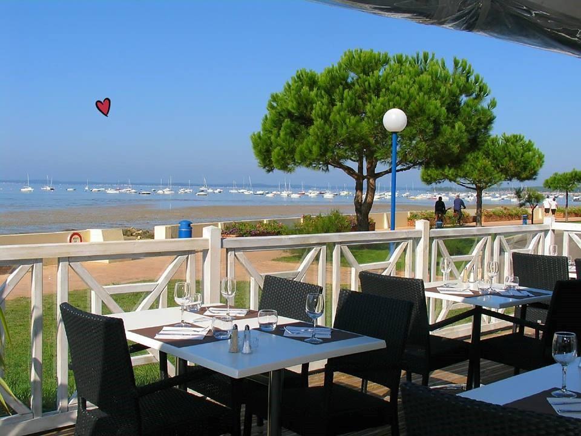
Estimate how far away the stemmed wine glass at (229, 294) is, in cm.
350.6
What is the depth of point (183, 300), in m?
3.34
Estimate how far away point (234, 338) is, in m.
2.70
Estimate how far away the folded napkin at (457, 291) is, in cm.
457.0
